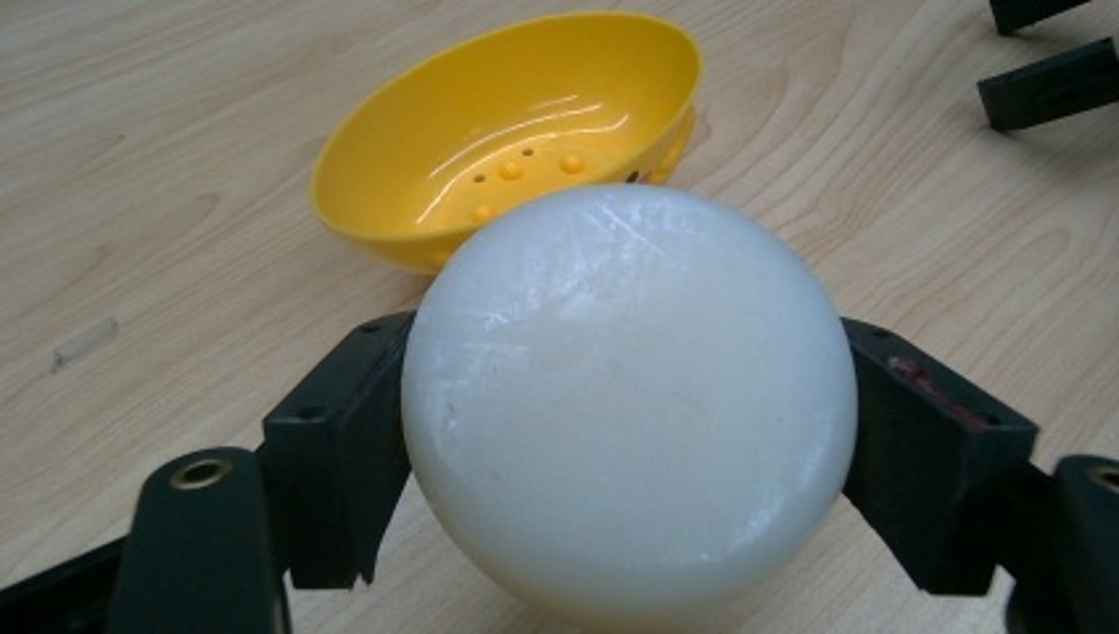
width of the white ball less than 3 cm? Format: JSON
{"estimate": false}
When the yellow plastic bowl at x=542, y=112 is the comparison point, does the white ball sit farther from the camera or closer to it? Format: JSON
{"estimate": "closer"}
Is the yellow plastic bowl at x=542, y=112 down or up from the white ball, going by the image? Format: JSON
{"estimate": "up"}
